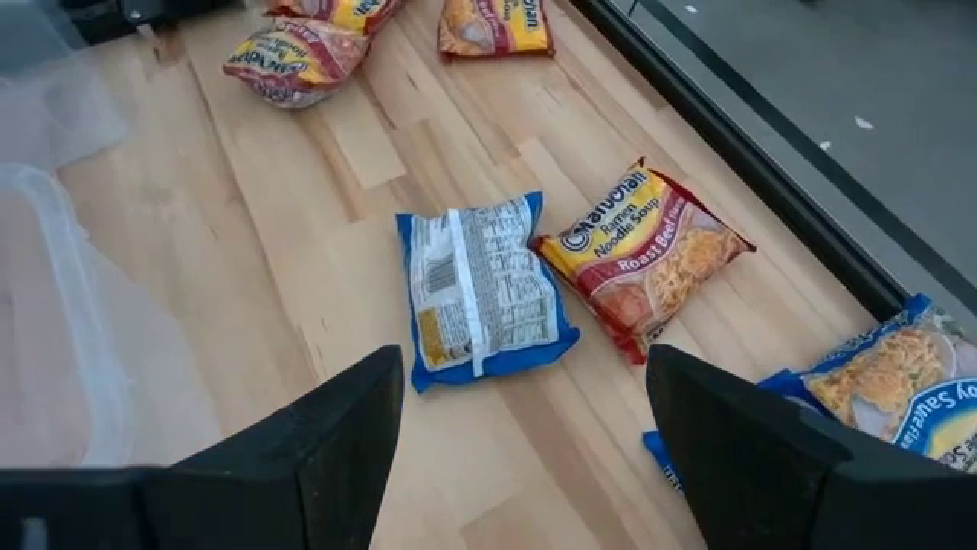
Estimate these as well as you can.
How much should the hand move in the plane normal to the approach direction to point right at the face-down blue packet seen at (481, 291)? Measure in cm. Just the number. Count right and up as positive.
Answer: -1.3, -6.9
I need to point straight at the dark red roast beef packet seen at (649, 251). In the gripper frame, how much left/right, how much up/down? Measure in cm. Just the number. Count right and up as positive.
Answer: 10.8, -5.1
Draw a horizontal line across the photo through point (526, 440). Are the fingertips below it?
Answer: no
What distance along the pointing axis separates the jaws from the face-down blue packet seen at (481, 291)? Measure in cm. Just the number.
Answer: 21.3
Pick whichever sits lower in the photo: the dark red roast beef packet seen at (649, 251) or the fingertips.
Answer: the fingertips
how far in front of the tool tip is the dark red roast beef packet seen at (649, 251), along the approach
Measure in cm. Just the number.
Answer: 24.7
